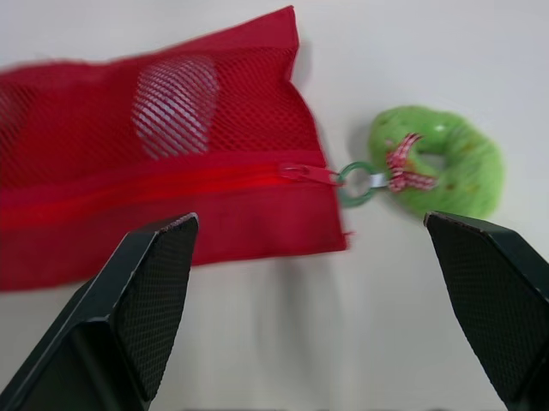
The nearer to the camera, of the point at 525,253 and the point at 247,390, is the point at 525,253.
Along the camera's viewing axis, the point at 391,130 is 187 mm out.
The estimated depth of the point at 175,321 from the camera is 81 mm.
